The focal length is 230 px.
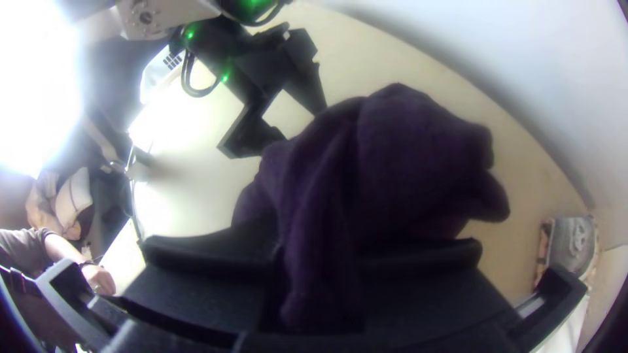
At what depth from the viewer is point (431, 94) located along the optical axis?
0.362 m

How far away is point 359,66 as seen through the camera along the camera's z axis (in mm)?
431

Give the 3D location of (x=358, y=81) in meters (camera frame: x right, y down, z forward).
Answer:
(0.085, -0.132, 0.413)

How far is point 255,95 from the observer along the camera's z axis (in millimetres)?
210

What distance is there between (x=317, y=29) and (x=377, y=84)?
25.3cm

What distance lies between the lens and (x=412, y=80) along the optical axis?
1.262 ft

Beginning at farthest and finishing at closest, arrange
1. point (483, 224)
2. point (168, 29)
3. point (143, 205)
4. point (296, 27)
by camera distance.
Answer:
point (296, 27), point (143, 205), point (483, 224), point (168, 29)

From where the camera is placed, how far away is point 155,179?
0.447 m

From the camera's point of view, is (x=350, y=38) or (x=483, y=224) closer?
(x=483, y=224)

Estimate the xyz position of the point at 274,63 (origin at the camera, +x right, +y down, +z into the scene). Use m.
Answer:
(-0.037, -0.080, 0.196)

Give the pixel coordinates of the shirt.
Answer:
(418, 156)

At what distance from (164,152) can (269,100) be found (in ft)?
1.389

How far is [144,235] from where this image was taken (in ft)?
1.266

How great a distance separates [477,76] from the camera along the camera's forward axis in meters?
0.492

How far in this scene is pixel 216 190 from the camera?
15.23 inches

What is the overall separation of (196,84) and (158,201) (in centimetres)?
33.9

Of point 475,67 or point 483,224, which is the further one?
point 475,67

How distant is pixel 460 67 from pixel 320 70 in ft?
1.421
